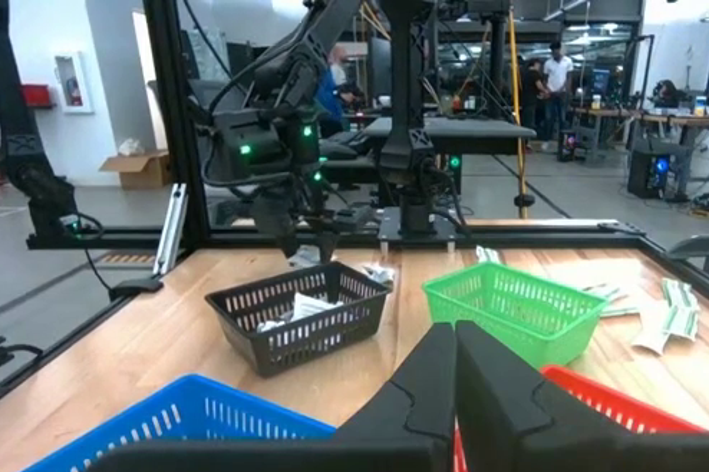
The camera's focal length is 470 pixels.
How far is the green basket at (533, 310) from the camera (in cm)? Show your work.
True size ≈ 17.0 cm
Opposite edges: (424, 284), (588, 339)
Apparent size = √((588 − 424)² + (339 − 284)²) = 173 px
Depth = focal length × true size / apparent size = 470 × 17.0 / 173 = 46.2 cm
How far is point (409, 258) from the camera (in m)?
0.718
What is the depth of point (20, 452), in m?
0.336
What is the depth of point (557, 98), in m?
4.003
